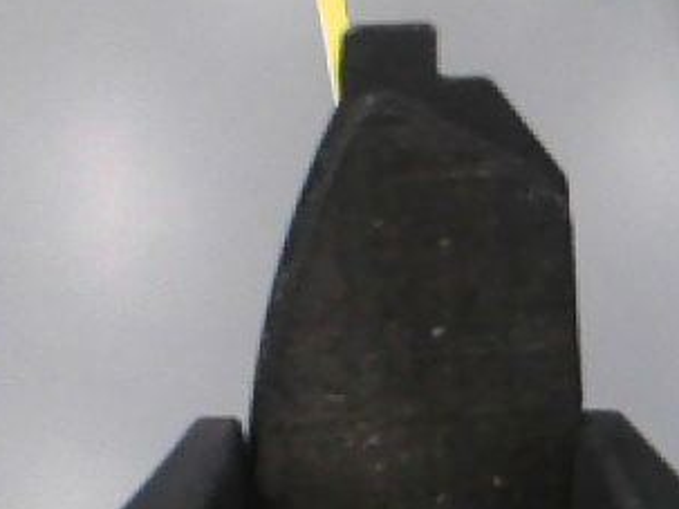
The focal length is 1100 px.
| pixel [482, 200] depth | 13.1cm |
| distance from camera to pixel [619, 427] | 13.4cm |
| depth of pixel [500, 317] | 13.0cm |
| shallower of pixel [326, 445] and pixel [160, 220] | pixel [326, 445] |
